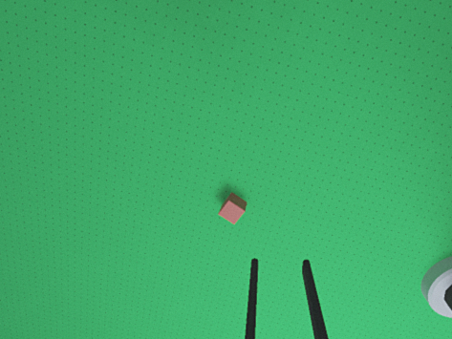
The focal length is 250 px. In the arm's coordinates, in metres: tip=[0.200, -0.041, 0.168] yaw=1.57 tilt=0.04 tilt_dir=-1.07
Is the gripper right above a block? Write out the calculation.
Block: at (232, 208)
Going straight down, the gripper lands at: (278, 171)
Error right in the picture ≈ -0.050 m
Error up in the picture ≈ -0.037 m
Picture right, in the arm's axes = (cos(yaw), sin(yaw)) = (cos(1.57), sin(1.57)) = (0.001, 1.000)
Picture up, in the arm's axes = (-sin(yaw), cos(yaw)) = (-1.000, 0.001)
Move = error right × picture right + error up × picture up = -0.050 × (0.001, 1.000) + (-0.037) × (-1.000, 0.001) = (0.037, -0.050) m
New position = tip + move = (0.200, -0.041) + (0.037, -0.050) = (0.237, -0.091) m
Distance to move = √(0.037² + (-0.050)²) = 0.062 m
Lined up (within 0.02 m)? 0.062 ≥ 0.02, so no
